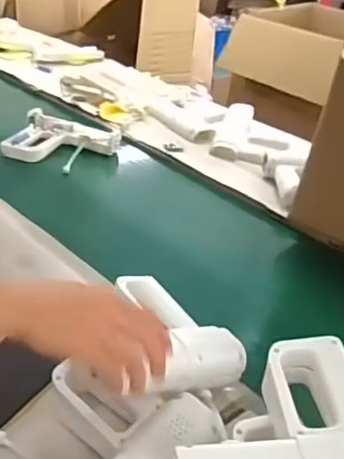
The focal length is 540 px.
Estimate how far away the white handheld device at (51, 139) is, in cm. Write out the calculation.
Opposite edges: (0, 149), (120, 134)
Actual size ≈ 26.5 cm
Apparent size = √((120 − 0)² + (149 − 134)²) = 121 px
Depth = focal length × actual size ÷ apparent size = 540 × 26.5 ÷ 121 = 118.3 cm
